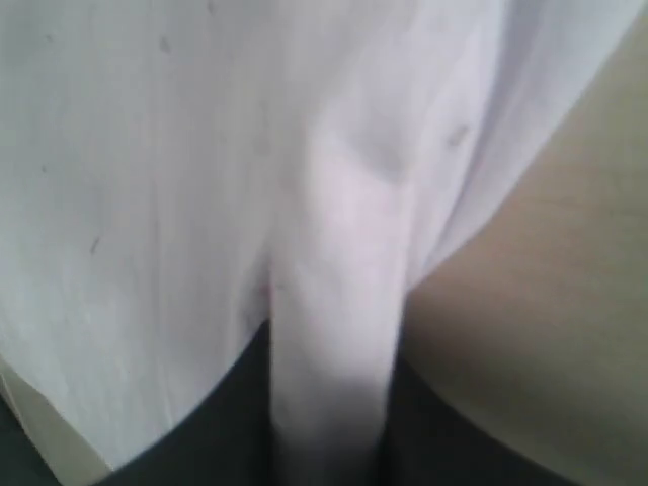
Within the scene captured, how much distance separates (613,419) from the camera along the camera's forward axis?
0.283ft

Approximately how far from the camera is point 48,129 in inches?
8.47

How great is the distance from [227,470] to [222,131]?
0.280ft

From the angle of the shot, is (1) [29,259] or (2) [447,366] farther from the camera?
(1) [29,259]

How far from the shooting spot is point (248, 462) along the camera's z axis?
0.216 ft

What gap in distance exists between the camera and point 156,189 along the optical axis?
162 millimetres

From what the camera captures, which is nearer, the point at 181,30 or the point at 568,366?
the point at 568,366

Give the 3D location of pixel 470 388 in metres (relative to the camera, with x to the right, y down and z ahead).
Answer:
(0.031, 0.035, 0.105)

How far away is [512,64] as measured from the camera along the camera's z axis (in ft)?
0.25

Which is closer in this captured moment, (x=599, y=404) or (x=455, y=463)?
(x=455, y=463)

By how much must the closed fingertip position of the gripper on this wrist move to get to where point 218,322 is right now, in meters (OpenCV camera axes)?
(-0.034, -0.002, 0.037)

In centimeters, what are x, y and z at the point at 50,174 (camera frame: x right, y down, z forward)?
(-12.4, -2.1, 22.9)

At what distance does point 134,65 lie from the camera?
0.15 metres

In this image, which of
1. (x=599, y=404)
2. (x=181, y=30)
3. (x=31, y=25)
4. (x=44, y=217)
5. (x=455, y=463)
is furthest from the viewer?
(x=44, y=217)

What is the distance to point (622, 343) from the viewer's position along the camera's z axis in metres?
0.08

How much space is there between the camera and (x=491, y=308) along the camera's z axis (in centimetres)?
9.6

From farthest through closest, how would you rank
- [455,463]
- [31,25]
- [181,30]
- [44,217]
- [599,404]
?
[44,217] → [31,25] → [181,30] → [599,404] → [455,463]

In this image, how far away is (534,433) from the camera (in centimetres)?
9.8

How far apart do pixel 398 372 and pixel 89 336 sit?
219 mm

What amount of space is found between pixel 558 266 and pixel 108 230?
171 mm

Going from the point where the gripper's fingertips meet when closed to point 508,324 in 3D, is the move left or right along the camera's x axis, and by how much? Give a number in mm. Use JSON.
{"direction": "right", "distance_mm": 33}

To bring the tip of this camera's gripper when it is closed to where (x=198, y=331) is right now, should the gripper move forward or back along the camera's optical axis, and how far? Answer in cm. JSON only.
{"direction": "forward", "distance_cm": 5.0}

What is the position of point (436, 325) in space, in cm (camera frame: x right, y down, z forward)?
(2.4, 2.2, 10.5)

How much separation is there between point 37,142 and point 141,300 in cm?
9.3

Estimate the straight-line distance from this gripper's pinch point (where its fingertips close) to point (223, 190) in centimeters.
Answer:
5.3

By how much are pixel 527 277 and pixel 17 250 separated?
30.8 cm
